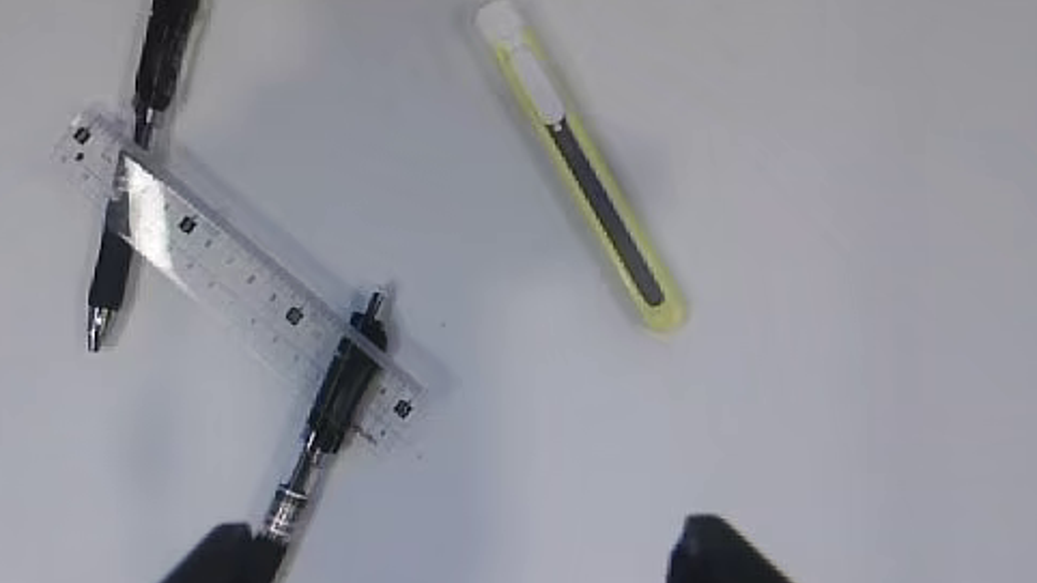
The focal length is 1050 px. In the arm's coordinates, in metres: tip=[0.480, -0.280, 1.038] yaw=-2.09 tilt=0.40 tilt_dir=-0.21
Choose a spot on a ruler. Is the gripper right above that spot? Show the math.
Ruler: at (248, 289)
Spot straight below the gripper: (531, 368)
Error right in the image ~ -0.098 m
Error up in the image ~ 0.028 m
Image right, in the arm's axes = (cos(yaw), sin(yaw)) = (cos(-2.09), sin(-2.09)) = (-0.496, -0.868)
Image up, in the arm's axes = (-sin(yaw), cos(yaw)) = (0.868, -0.496)
Move = error right * image right + error up * image up = -0.098 * (-0.496, -0.868) + 0.028 * (0.868, -0.496) = (0.073, 0.071) m
Goal = tip + move = (0.480, -0.280) + (0.073, 0.071) = (0.553, -0.209) m
Length of the move = sqrt(0.073**2 + 0.071**2) = 0.102 m
Lined up (within 0.02 m)? 0.102 >= 0.02, so no
